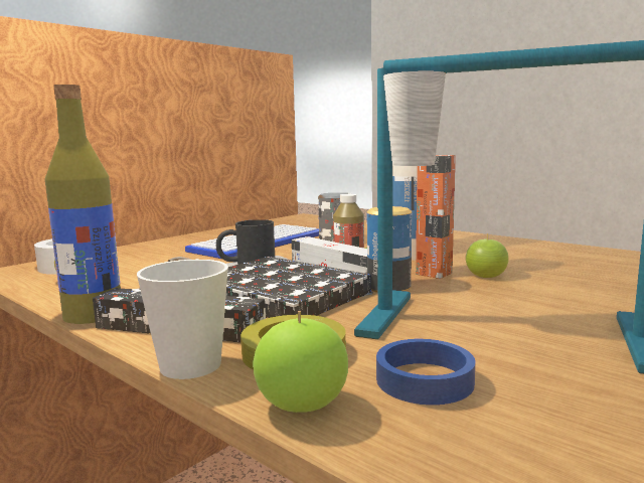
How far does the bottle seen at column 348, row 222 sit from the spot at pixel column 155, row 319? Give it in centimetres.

50.7 centimetres.

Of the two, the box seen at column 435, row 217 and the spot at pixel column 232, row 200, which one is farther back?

The spot at pixel column 232, row 200.

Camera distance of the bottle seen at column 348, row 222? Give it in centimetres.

95.0 centimetres.

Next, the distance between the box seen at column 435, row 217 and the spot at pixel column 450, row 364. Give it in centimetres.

35.5 centimetres.

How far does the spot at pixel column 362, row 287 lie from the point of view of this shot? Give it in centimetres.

76.0 centimetres.

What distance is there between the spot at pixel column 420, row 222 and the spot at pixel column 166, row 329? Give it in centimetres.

48.3 centimetres.

